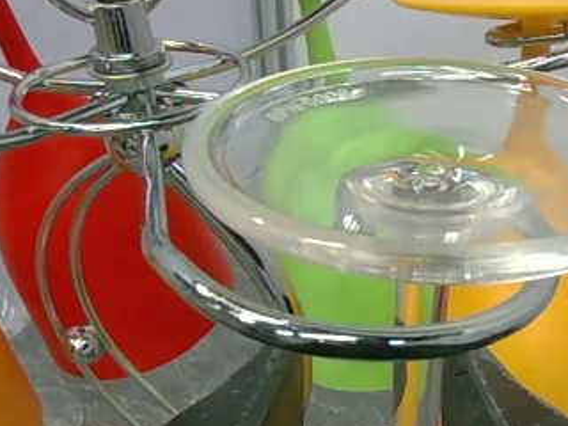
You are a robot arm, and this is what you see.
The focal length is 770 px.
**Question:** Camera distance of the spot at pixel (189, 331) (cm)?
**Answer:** 31.5 cm

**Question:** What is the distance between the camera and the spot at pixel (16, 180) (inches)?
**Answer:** 11.2 in

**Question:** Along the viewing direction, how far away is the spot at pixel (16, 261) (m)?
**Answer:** 0.288 m

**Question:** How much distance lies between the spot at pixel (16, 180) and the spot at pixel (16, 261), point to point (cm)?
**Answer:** 2.9 cm

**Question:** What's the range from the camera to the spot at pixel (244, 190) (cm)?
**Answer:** 10.5 cm

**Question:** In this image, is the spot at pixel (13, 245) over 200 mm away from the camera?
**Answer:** yes

